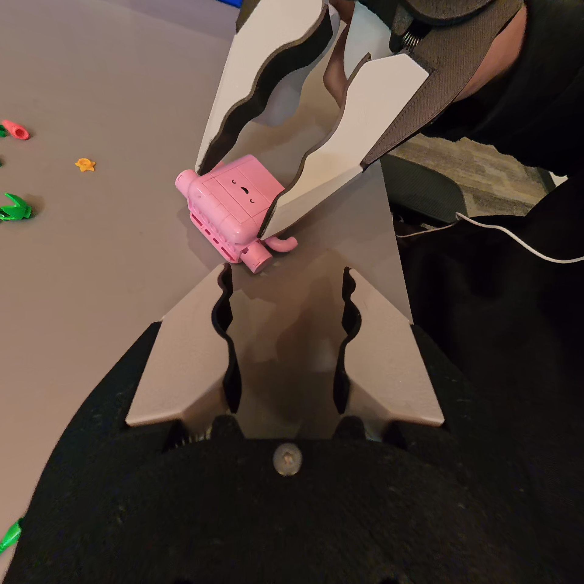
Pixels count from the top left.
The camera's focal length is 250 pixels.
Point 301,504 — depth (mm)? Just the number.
44
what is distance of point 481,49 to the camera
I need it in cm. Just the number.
9.4
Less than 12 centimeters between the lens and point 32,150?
Nope.
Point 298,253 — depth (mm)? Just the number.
185
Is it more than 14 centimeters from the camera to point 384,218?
Yep.
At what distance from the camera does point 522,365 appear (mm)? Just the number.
156
